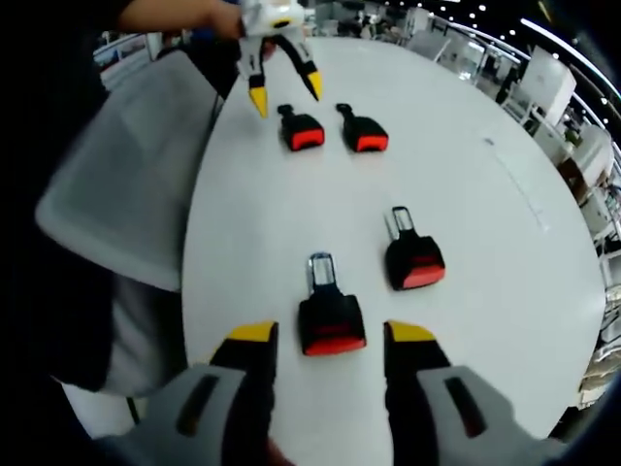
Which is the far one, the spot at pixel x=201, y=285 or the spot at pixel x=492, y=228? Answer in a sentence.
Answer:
My answer is the spot at pixel x=492, y=228.
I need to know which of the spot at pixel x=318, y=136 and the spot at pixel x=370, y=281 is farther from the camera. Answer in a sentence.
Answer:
My answer is the spot at pixel x=318, y=136.
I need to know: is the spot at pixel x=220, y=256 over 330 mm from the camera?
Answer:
No.
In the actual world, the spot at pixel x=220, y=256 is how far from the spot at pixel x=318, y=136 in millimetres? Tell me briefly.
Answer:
Close to 193 mm.
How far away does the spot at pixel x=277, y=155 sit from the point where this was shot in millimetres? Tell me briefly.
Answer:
Maybe 266 mm.
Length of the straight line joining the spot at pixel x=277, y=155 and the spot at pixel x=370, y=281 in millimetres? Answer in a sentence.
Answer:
They're about 202 mm apart.
